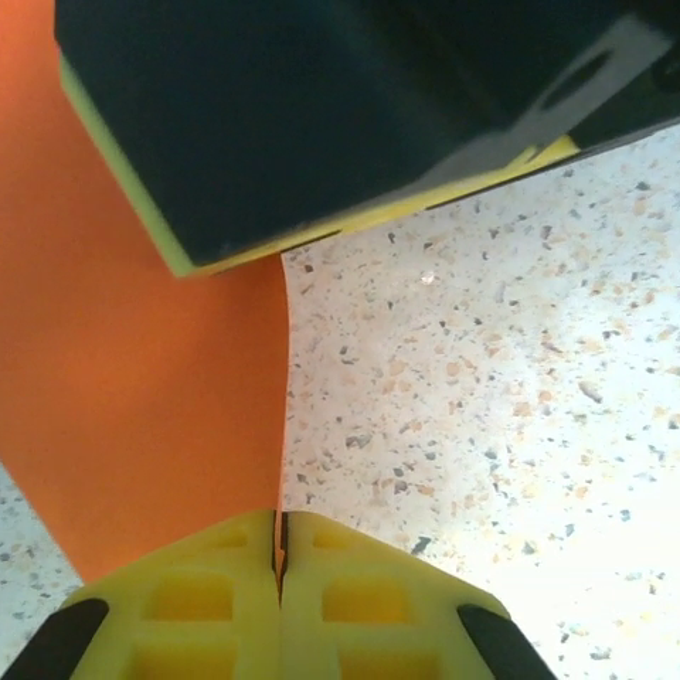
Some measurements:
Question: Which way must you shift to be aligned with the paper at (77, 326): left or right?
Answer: left

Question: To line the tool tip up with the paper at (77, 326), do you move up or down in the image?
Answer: up

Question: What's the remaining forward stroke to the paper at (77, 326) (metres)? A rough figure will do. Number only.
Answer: 0.06

